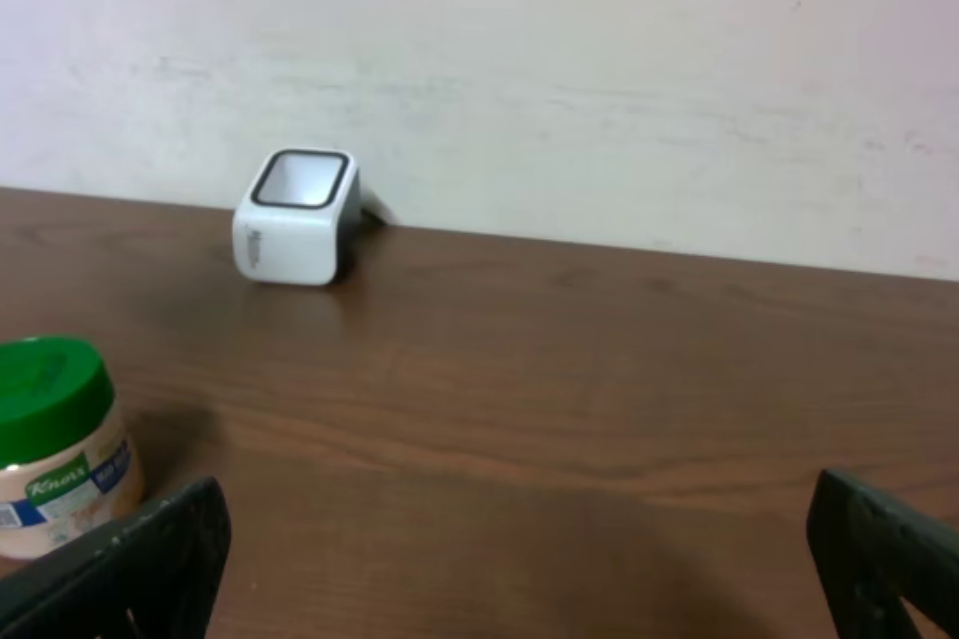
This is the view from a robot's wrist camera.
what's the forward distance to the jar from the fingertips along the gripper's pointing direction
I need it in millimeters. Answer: 113 millimeters
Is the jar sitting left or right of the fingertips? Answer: left
